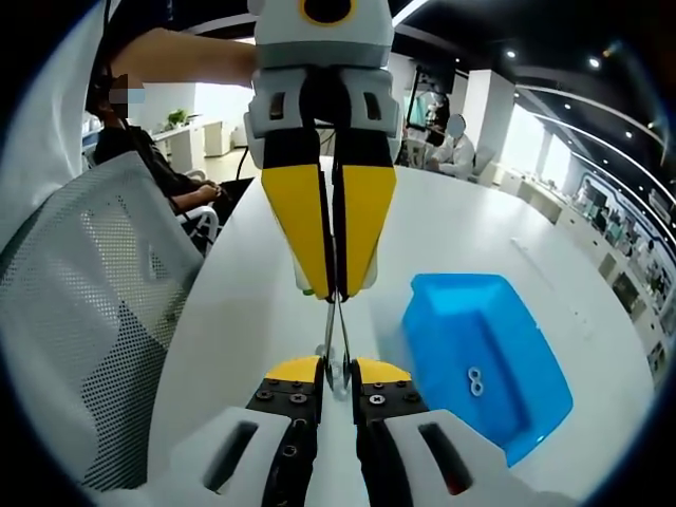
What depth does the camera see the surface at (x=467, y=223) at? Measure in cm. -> 42.1cm
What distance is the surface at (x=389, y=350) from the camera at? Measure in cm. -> 17.8cm
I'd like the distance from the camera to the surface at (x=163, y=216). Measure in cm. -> 18.2cm
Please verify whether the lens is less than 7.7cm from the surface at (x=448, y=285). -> no
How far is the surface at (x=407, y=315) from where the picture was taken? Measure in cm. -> 19.2cm
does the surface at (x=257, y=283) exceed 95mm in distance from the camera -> yes
